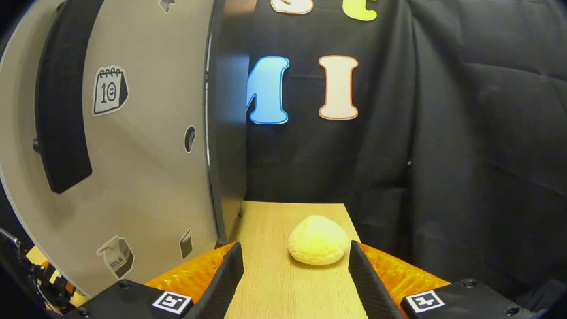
From the lens, the door at (131,111) is about 14.8 cm away.
The z-distance from the camera to the surface at (396,287) is 7.8 cm.
The distance separating the surface at (284,118) and the door at (131,111) is roughly 67.8 cm.
Between the surface at (227,152) and the surface at (158,155), the distance is 24.1 cm.
In this photo, of the surface at (284,118) and the surface at (243,89), the one closer to the camera is the surface at (243,89).
